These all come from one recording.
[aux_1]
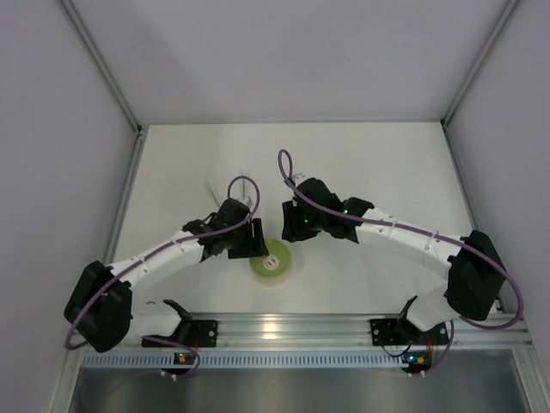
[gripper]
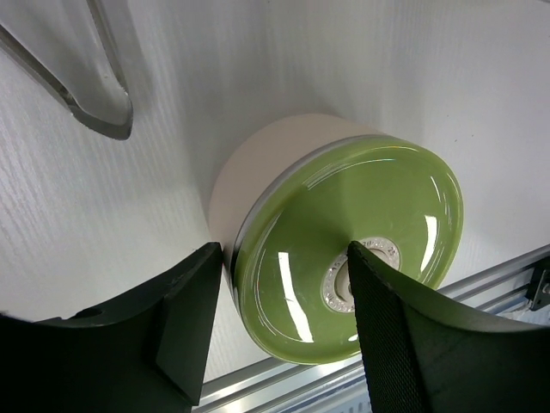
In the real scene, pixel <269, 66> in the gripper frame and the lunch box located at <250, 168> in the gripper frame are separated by 0.056 meters, point to point.
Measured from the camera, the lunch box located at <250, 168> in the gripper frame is 0.154 meters away.
